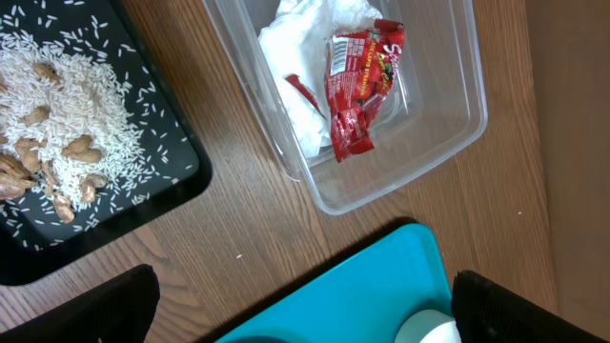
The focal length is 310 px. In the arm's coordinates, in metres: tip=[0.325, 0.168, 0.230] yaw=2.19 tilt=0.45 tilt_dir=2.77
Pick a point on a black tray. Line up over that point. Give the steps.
Black tray: at (60, 243)
Going straight down, the gripper lands at: (217, 158)
Error right in the image ≈ -0.140 m
Error up in the image ≈ -0.069 m
Image right, in the arm's axes = (cos(yaw), sin(yaw)) = (cos(2.19), sin(2.19)) = (-0.580, 0.814)
Image up, in the arm's axes = (-sin(yaw), cos(yaw)) = (-0.814, -0.580)
Move = error right · image right + error up · image up = -0.140 · (-0.580, 0.814) + (-0.069) · (-0.814, -0.580) = (0.137, -0.074) m
Goal = tip + move = (0.325, 0.168) + (0.137, -0.074) = (0.462, 0.094) m
Distance to move = √(0.137² + (-0.074)²) = 0.156 m
Already lined up (within 0.02 m)? 0.156 ≥ 0.02, so no
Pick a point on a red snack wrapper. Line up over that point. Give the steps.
Red snack wrapper: at (365, 51)
Going straight down, the gripper lands at: (217, 158)
Error right in the image ≈ 0.121 m
Error up in the image ≈ 0.099 m
Image right, in the arm's axes = (cos(yaw), sin(yaw)) = (cos(2.19), sin(2.19)) = (-0.580, 0.814)
Image up, in the arm's axes = (-sin(yaw), cos(yaw)) = (-0.814, -0.580)
Move = error right · image right + error up · image up = 0.121 · (-0.580, 0.814) + 0.099 · (-0.814, -0.580) = (-0.151, 0.041) m
Goal = tip + move = (0.325, 0.168) + (-0.151, 0.041) = (0.174, 0.209) m
Distance to move = √((-0.151)² + 0.041²) = 0.156 m
Already lined up (within 0.02 m)? 0.156 ≥ 0.02, so no
